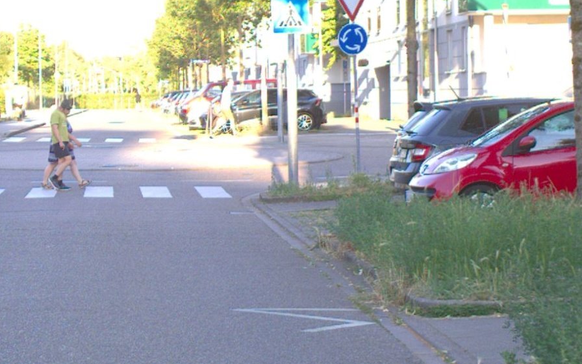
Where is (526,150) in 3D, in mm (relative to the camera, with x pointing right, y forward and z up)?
(2580, 24587, 347)

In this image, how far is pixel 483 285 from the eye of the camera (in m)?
16.0

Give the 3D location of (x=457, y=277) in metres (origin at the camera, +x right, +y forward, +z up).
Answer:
(1.22, 16.49, -0.70)

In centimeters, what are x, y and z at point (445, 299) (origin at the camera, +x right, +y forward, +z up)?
(109, 1584, -82)

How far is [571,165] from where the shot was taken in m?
24.6

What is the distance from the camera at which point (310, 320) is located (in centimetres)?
1545

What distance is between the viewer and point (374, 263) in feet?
65.3

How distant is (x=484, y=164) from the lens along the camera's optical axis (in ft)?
80.1

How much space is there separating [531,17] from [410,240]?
139ft

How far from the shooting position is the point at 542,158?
80.7 ft

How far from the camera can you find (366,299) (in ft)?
56.3

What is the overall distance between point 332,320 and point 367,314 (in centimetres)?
50

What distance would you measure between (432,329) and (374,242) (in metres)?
6.15

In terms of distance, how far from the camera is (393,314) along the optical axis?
1605cm

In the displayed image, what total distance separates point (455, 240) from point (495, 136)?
8928 millimetres

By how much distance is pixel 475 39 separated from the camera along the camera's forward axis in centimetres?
7002
